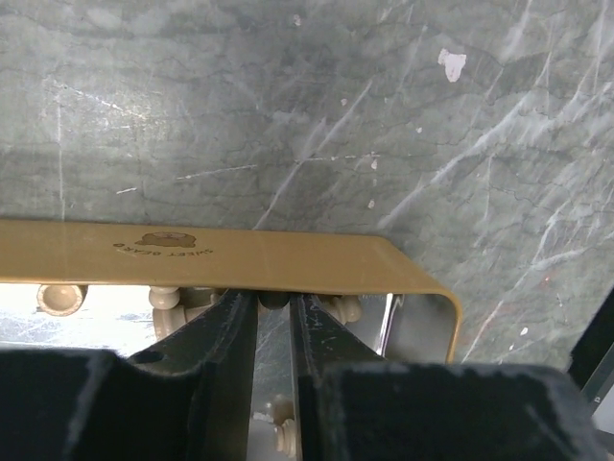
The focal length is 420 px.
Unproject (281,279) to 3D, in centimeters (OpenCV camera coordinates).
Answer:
(-0.8, 1.4, 12.4)

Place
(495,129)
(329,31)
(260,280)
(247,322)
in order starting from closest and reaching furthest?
(247,322), (260,280), (329,31), (495,129)

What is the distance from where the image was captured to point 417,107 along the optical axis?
0.164 m

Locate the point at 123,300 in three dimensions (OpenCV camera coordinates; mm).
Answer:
(-71, 27, 158)

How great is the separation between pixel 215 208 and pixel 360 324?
8.1 centimetres

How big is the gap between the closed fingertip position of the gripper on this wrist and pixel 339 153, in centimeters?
5.5

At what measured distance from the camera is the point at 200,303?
157 mm

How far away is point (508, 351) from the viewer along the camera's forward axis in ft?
0.700

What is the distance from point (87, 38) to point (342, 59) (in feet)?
0.283

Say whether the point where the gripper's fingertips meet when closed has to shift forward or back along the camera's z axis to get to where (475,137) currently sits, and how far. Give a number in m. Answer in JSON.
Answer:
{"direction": "forward", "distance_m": 0.025}

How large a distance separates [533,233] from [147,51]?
18.0cm

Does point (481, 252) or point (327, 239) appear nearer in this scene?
point (327, 239)

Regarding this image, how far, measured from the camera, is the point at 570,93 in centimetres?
17.7

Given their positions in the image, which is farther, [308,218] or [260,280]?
[308,218]

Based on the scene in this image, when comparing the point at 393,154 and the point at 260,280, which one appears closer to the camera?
the point at 260,280

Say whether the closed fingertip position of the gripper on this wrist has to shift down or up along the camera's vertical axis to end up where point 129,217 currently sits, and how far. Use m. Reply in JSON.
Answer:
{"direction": "up", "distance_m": 0.023}

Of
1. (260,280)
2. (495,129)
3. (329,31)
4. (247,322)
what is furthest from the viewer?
(495,129)

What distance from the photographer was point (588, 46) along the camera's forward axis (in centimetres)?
17.3

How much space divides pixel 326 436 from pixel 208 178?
132 millimetres

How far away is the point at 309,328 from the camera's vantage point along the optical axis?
9.2cm

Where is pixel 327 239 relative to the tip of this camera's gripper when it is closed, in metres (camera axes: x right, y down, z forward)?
(0.019, -0.015, 0.014)

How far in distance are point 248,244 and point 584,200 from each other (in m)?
0.158

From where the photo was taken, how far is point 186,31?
137mm

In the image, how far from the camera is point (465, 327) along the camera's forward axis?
0.202 m

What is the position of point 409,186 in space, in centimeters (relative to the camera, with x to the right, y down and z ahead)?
(4.2, -1.8, 17.3)

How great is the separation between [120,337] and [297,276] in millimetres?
85

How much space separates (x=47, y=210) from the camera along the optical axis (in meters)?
0.143
